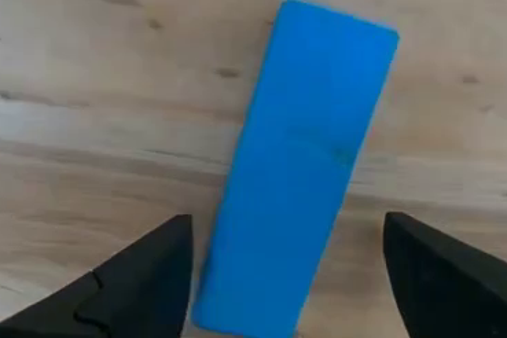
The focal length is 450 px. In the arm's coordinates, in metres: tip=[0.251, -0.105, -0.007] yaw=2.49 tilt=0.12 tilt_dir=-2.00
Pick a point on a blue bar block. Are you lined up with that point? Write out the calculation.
Blue bar block: at (330, 50)
Spot straight below the gripper: (294, 230)
Gap right in the image ~ 0.006 m
Gap up in the image ~ 0.043 m
Image right, in the arm's axes = (cos(yaw), sin(yaw)) = (cos(2.49), sin(2.49)) = (-0.795, 0.606)
Image up, in the arm's axes = (-sin(yaw), cos(yaw)) = (-0.606, -0.795)
Move = gap right * image right + gap up * image up = 0.006 * (-0.795, 0.606) + 0.043 * (-0.606, -0.795) = (-0.031, -0.031) m
Goal = tip + move = (0.251, -0.105) + (-0.031, -0.031) = (0.220, -0.136) m
Distance to move = sqrt((-0.031)**2 + (-0.031)**2) = 0.044 m
Lined up (within 0.02 m)? 0.044 >= 0.02, so no
